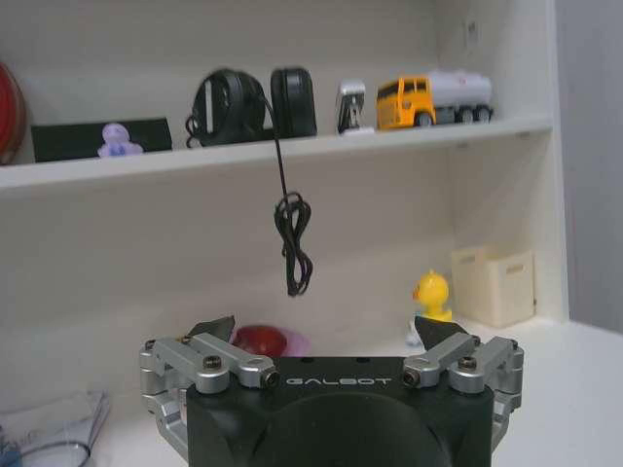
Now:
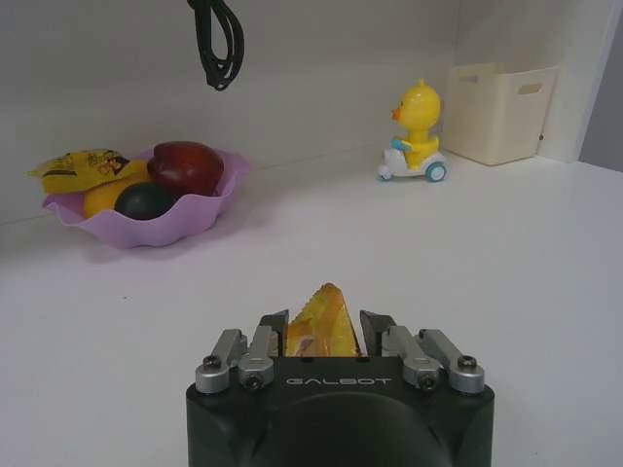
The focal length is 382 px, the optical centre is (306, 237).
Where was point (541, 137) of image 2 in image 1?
[535, 302]
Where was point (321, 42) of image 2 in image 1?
[352, 241]
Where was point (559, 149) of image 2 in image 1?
[551, 311]
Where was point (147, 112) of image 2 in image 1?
[227, 301]
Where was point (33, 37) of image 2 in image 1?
[160, 259]
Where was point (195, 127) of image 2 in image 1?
[260, 310]
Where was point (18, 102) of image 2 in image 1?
[142, 302]
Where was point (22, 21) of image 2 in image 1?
[156, 251]
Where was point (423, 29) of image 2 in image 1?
[427, 224]
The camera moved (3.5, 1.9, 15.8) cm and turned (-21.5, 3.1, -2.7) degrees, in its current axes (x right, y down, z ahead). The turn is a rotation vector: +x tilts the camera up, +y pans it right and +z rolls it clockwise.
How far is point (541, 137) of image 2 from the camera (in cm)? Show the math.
Same point in image 1: (535, 302)
Lens distortion: small
Corrected for the turn = (535, 302) rotated by (21.5, -3.1, 2.7) degrees = (508, 167)
Parallax in x = 508 − 541 = -33 px
Pixels from centre = 508 − 306 = 202 px
Depth = (focal length × move right − pixels from centre × move ahead) / parallax = (382 × 3.5 − 202 × 15.8) / (-33) = (1337 − 3191.6) / (-33) = -1854.6 / (-33) = 56.2 cm
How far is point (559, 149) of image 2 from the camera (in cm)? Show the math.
Same point in image 1: (551, 311)
Lens distortion: small
Corrected for the turn = (551, 311) rotated by (21.5, -3.1, 2.7) degrees = (521, 177)
Parallax in x = 521 − 559 = -38 px
Pixels from centre = 521 − 306 = 215 px
Depth = (focal length × move right − pixels from centre × move ahead) / parallax = (382 × 3.5 − 215 × 15.8) / (-38) = (1337 − 3397) / (-38) = -2060 / (-38) = 54.2 cm
